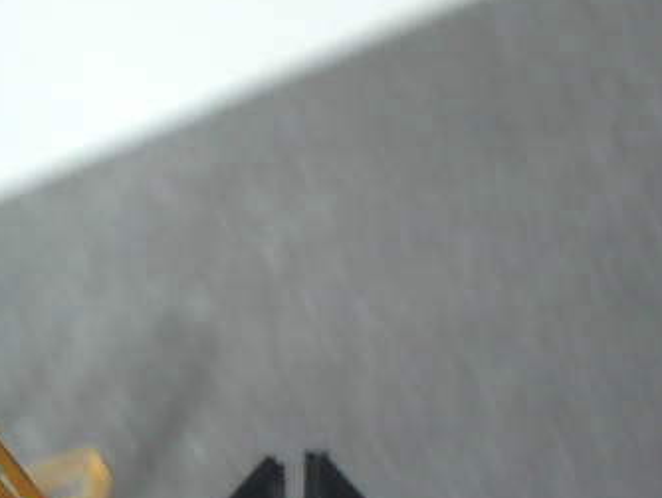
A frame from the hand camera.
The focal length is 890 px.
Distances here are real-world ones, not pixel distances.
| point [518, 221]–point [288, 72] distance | 0.36 m |
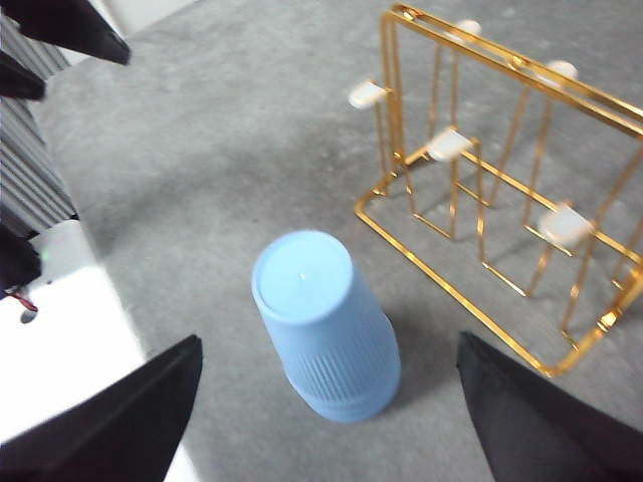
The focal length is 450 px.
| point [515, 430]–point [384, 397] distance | 0.25 m |
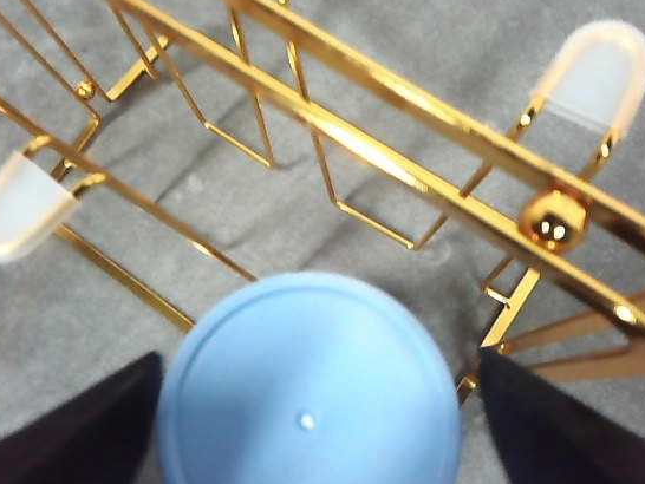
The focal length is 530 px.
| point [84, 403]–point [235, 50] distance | 0.23 m |
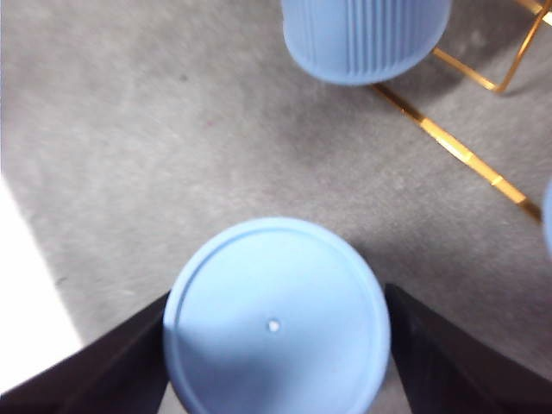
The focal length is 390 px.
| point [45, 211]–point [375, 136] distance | 0.23 m |
